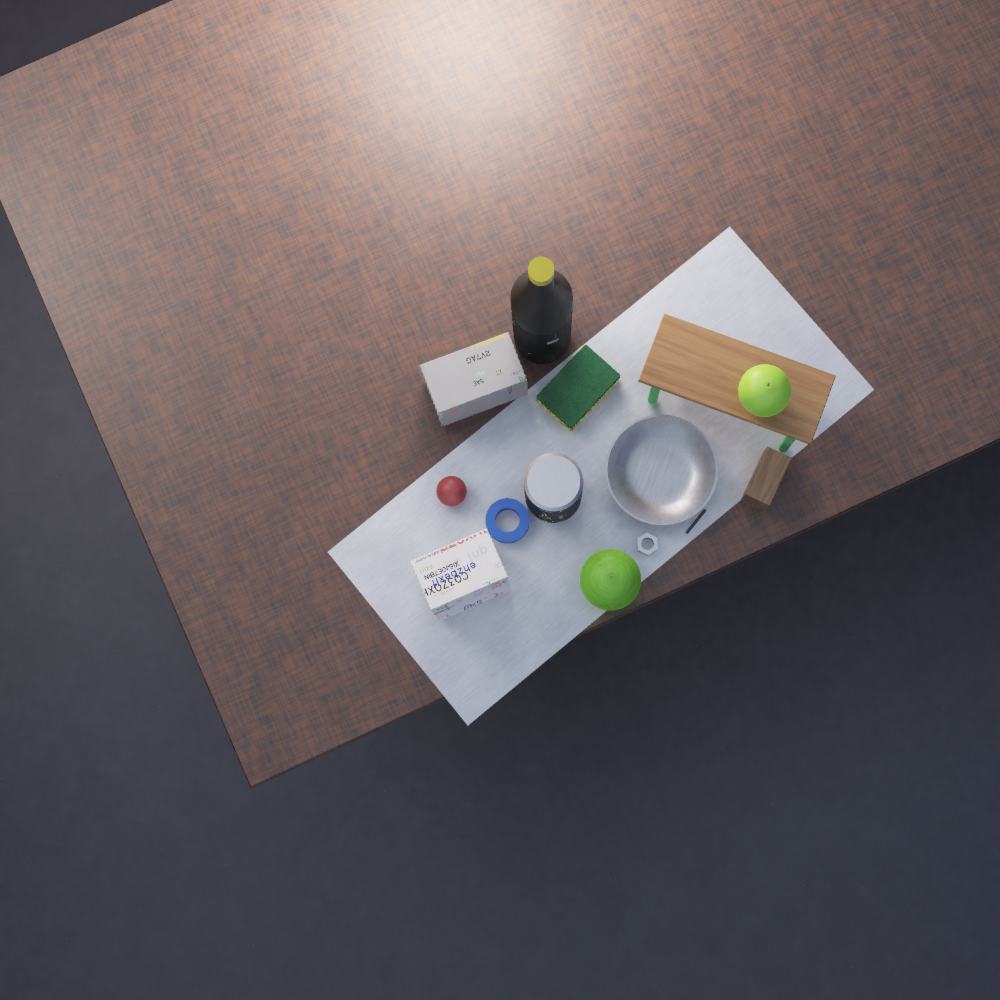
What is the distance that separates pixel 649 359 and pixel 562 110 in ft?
1.338

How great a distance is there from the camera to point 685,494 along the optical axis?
6.850 feet

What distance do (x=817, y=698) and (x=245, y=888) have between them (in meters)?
1.114

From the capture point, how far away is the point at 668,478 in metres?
2.094

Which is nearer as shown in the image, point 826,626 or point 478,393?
point 478,393

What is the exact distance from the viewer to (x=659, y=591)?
81.72 inches

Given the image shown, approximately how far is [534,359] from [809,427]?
14.62 inches

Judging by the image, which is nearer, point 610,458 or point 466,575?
point 466,575

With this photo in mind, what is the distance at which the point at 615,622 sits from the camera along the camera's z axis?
3.009 meters

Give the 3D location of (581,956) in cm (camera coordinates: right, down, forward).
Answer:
(14.8, 83.1, 291.7)

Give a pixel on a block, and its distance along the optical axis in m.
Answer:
(766, 479), 2.042 m

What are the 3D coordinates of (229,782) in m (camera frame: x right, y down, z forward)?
(-0.504, 0.526, 2.985)

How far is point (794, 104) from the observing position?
85.54 inches

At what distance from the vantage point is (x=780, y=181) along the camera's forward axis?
7.075ft

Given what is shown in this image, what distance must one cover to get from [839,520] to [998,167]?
3.286ft

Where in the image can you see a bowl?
(661, 469)

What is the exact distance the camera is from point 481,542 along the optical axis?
1930 mm

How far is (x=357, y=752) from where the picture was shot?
298.6 cm

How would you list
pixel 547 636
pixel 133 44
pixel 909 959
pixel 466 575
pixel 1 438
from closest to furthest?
pixel 466 575 → pixel 547 636 → pixel 133 44 → pixel 909 959 → pixel 1 438
